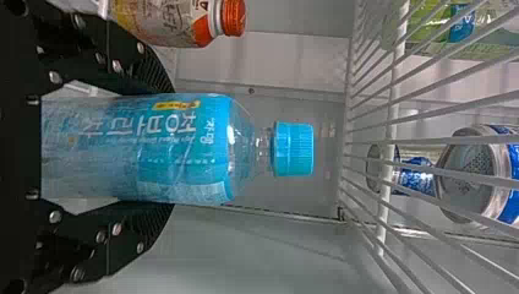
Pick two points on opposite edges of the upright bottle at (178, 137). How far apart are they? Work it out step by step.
True size ≈ 6.2 cm
Opposite edges: (178, 94), (178, 202)
Apparent size = 202 − 94 = 108 px
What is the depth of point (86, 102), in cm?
16.1
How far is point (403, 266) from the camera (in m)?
0.182
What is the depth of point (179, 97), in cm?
15.4
